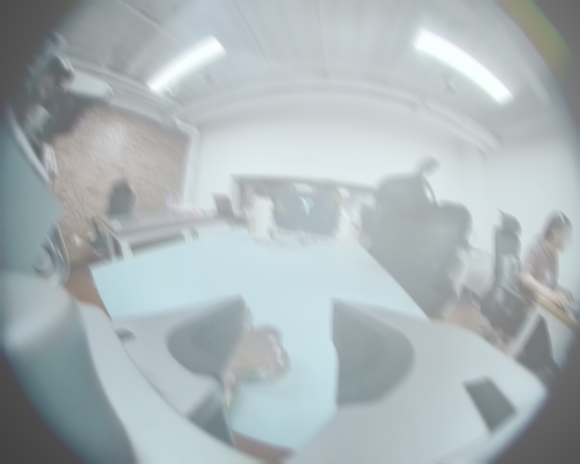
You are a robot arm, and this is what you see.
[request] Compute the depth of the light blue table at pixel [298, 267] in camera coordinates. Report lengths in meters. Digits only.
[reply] 0.39
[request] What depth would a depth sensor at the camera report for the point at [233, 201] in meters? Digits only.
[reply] 2.26
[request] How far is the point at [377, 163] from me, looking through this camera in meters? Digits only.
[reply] 1.61
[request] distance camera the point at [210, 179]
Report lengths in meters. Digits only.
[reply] 2.19
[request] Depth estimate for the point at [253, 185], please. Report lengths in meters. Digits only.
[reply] 1.43
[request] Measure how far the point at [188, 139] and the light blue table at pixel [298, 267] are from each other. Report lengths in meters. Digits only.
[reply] 3.29
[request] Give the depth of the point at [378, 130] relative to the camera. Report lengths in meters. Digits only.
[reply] 1.49
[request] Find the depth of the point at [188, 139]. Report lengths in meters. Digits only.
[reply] 2.07
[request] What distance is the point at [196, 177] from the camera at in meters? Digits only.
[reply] 2.24
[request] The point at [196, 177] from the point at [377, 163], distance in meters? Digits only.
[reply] 3.10
